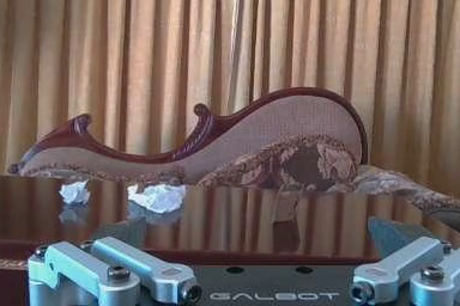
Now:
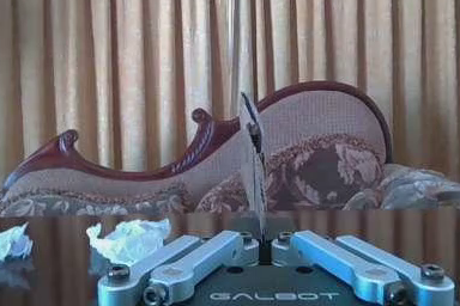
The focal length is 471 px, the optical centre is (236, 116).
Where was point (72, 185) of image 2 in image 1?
[85, 163]
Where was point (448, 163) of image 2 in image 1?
[419, 168]
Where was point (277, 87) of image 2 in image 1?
[271, 89]
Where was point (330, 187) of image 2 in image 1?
[309, 180]
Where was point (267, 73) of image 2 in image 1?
[263, 76]
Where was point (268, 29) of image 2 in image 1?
[267, 35]
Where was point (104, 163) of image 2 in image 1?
[111, 145]
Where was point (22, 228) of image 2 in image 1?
[83, 184]
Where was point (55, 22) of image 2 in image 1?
[74, 14]
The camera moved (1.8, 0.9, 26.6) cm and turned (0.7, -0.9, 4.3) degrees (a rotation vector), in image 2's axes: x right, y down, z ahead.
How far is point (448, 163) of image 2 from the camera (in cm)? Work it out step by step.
Match in image 1: (419, 168)
Lens distortion: small
Without the rotation = (419, 168) rotated by (-0.7, 0.9, -4.3) degrees = (431, 160)
Disparity in x = 431 - 448 = -17 px
Pixels from centre = 431 - 236 = 195 px
Depth = (focal length * move right - pixels from centre * move ahead) / disparity = (471 * 1.8 - 195 * 26.6) / (-17) = (847.8 - 5187) / (-17) = -4339.2 / (-17) = 255.2 cm
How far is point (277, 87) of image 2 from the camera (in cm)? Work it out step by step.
Match in image 1: (271, 89)
Lens distortion: small
Without the rotation = (271, 89) rotated by (-0.7, 0.9, -4.3) degrees = (277, 92)
Disparity in y = 92 - 87 = 5 px, too small to triangulate
Estimated depth: about 256.3 cm
